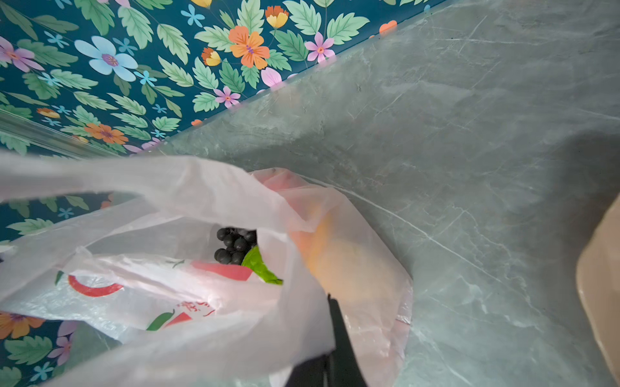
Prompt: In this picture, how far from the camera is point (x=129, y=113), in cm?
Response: Its depth is about 54 centimeters.

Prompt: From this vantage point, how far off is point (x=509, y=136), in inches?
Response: 10 inches.

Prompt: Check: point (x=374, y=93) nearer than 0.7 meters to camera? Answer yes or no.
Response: Yes.

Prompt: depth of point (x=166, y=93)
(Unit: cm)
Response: Roughly 50 centimeters from the viewpoint.

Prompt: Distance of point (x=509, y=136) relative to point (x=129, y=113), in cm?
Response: Estimated: 77 centimeters.

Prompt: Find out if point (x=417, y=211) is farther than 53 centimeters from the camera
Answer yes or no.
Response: No.

